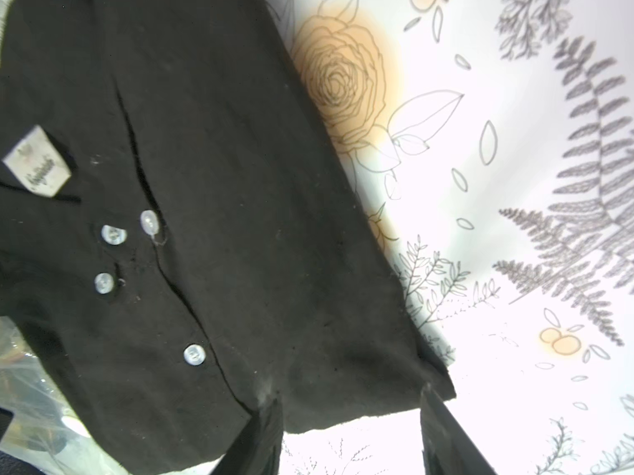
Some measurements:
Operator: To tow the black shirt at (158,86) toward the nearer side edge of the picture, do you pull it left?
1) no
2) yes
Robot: 2) yes
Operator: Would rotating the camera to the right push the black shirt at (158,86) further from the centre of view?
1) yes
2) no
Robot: 1) yes
